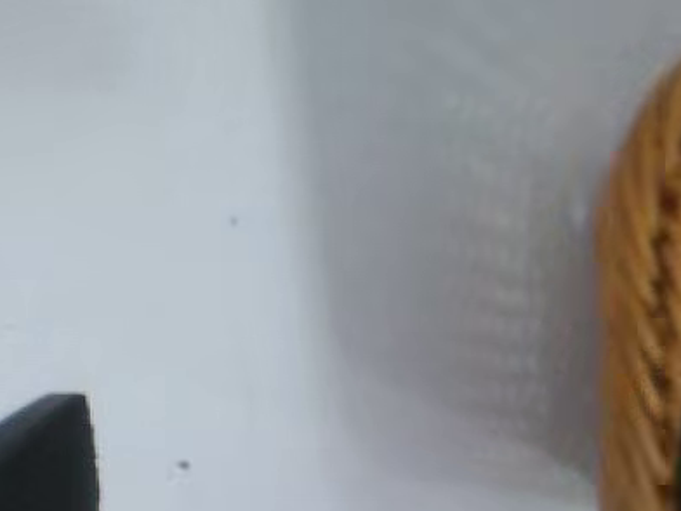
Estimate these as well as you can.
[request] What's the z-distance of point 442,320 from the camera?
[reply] 271 mm.
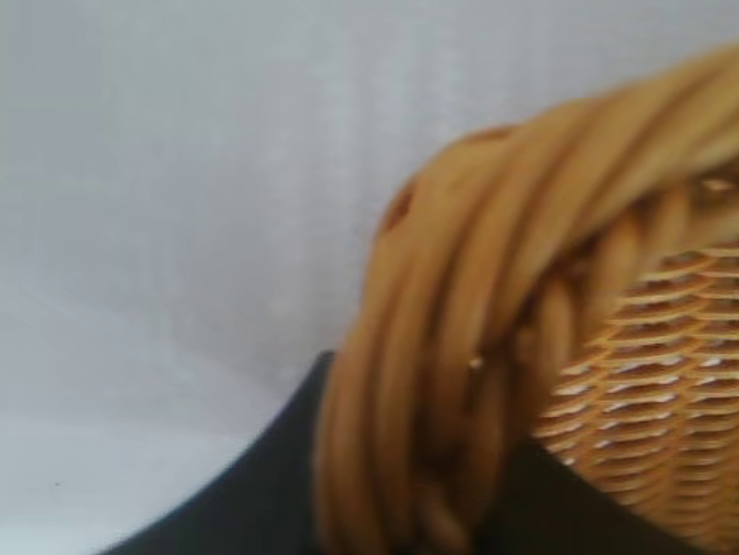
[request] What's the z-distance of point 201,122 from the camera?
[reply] 179 mm.
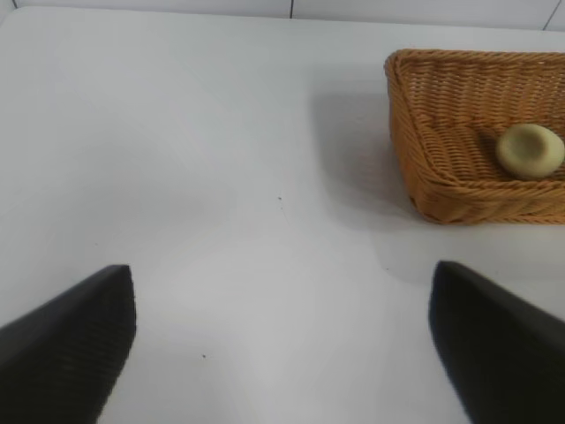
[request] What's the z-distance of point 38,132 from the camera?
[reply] 484 mm.
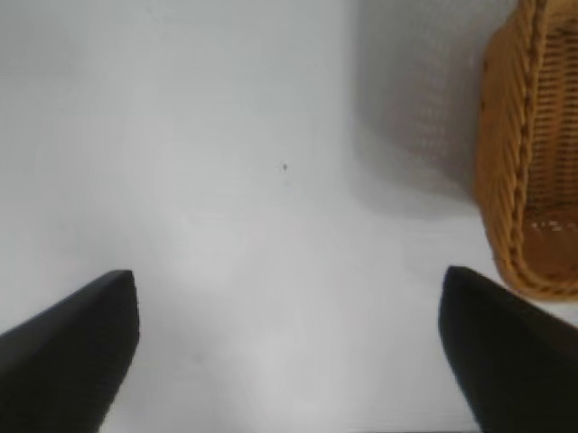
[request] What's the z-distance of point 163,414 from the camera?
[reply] 355 mm.
